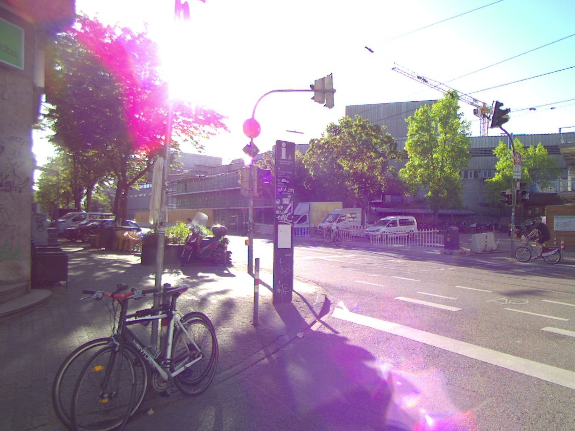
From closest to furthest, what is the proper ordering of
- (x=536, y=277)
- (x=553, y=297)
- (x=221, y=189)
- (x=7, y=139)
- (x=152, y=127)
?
(x=7, y=139)
(x=553, y=297)
(x=536, y=277)
(x=152, y=127)
(x=221, y=189)

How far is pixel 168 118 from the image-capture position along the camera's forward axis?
380cm

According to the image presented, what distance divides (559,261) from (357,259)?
8184mm

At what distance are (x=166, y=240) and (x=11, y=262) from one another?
6.49 meters

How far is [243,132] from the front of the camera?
11718 mm

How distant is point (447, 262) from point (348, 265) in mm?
4046

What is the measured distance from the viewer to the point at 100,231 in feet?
58.6

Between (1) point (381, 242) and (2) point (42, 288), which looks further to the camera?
(1) point (381, 242)

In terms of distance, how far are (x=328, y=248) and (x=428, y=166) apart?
2930 cm

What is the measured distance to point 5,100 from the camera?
19.8 feet

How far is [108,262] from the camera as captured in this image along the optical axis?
11474mm

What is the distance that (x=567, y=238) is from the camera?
22424 millimetres

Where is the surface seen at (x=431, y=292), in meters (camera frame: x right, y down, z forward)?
(3.10, 1.60, 8.39)

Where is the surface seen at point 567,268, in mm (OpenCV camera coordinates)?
(9370, 1703, 12866)

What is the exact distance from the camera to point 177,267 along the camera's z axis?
1132 cm

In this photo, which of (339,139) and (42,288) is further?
(339,139)

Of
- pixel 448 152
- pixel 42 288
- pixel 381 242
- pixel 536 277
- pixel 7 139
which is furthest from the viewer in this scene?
pixel 448 152

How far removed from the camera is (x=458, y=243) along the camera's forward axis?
80.7 ft

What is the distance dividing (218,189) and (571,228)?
2010 inches

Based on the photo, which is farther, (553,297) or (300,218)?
(300,218)

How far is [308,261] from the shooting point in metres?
14.7

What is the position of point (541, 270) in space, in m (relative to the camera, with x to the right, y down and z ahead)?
(8.18, 1.70, 12.45)

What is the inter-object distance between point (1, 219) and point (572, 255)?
66.0 ft
